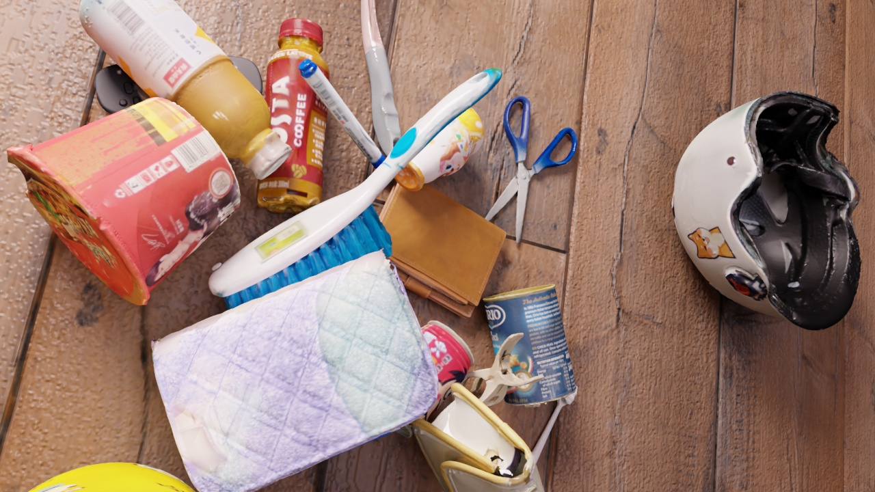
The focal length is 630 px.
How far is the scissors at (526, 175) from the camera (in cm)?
70.8
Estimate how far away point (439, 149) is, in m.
0.590
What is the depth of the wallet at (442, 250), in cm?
63.0
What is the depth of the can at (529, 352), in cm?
64.0
